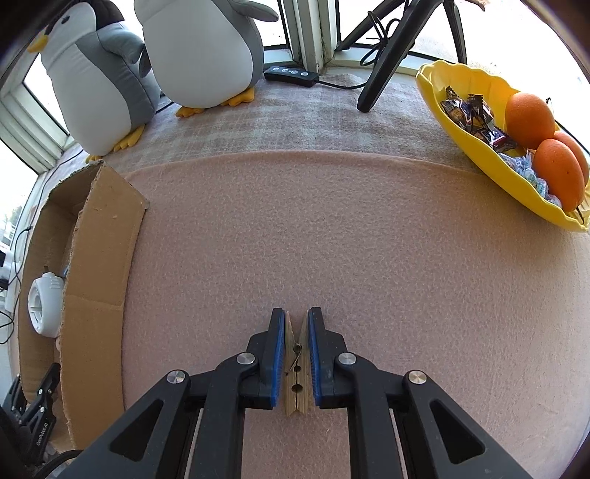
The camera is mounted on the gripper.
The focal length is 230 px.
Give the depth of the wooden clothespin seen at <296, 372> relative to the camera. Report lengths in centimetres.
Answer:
Looks like 11.8 centimetres.
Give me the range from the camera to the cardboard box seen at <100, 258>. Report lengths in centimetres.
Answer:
It's 11.7 centimetres away.
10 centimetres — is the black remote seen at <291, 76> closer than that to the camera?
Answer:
No
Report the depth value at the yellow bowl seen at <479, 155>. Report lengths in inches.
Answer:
It's 4.1 inches away.
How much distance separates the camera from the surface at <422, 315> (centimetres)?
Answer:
11.8 centimetres, roughly.
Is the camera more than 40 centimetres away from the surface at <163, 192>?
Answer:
No
